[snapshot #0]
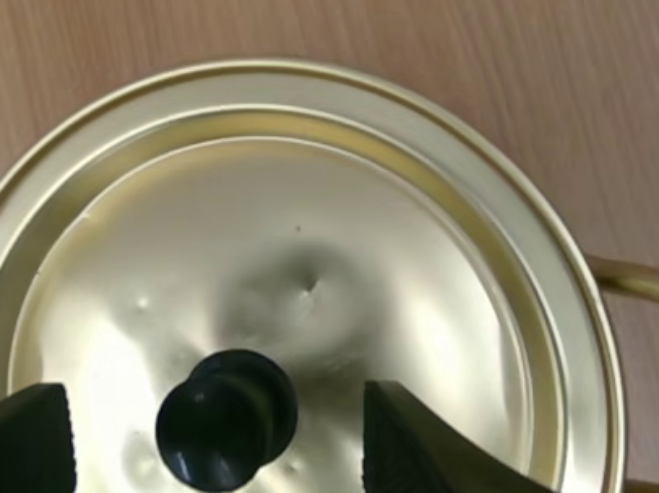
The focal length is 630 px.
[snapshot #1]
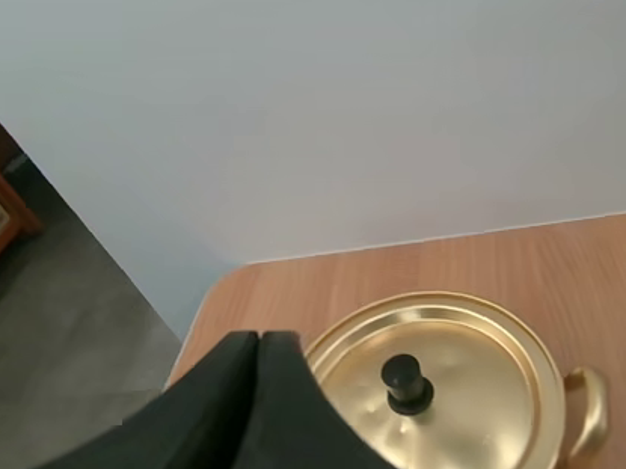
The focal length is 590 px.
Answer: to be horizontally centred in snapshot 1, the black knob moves left.
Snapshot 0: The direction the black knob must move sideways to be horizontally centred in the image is right.
